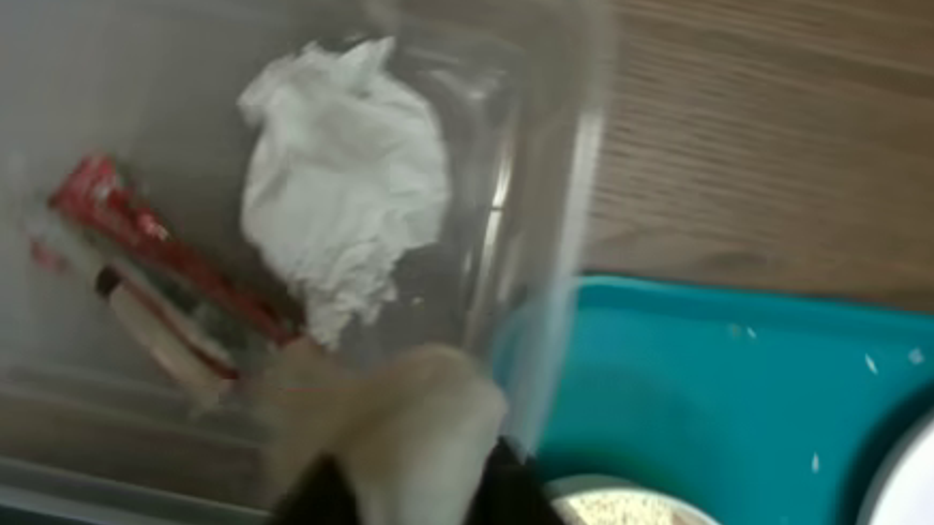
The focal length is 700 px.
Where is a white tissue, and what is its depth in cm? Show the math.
Location: (345, 187)
Edges: (273, 62), (393, 265)
Apparent span = sqrt((393 - 273)**2 + (265 - 62)**2) = 236 px
Physical span ~ 9.1 cm
Depth = focal length * physical span / apparent span = 700 * 9.1 / 236 = 27.0 cm
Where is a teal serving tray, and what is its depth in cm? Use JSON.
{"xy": [740, 401], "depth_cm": 30.2}
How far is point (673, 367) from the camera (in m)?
0.30
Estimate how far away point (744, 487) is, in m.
0.30
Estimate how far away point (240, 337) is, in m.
0.25
